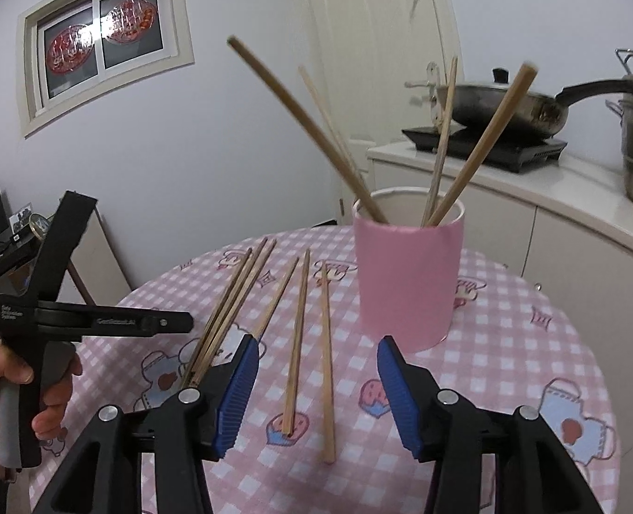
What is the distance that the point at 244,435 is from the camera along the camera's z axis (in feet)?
0.548

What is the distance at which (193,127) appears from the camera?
4.271ft

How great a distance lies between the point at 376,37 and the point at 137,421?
1370mm

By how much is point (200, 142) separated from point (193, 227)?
0.480m

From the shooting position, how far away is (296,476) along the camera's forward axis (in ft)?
0.451

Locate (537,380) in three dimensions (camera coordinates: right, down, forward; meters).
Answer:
(0.167, 0.090, 0.154)

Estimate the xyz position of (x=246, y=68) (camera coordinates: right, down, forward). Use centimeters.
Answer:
(-37.4, -102.2, 128.3)

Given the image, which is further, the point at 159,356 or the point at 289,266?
the point at 289,266

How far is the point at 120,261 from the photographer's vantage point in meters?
1.362

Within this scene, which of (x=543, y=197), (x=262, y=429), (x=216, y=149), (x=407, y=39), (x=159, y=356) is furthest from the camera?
(x=216, y=149)

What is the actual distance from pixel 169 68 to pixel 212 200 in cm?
79.8

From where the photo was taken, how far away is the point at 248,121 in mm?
1418

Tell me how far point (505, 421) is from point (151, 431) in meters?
0.103

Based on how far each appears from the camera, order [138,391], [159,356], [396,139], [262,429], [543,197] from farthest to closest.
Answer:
[396,139] > [543,197] > [159,356] > [138,391] > [262,429]

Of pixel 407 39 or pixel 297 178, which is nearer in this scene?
pixel 407 39

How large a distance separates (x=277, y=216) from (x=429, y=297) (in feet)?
5.258

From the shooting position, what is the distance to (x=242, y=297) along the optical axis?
0.309m

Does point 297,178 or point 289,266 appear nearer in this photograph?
point 289,266

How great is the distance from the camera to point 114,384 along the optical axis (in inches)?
8.28

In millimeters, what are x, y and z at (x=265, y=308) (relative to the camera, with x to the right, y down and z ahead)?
(-52, 53, 288)

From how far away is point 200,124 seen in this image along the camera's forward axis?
4.306 feet

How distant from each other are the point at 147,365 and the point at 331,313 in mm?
190

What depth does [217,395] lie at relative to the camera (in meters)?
0.074
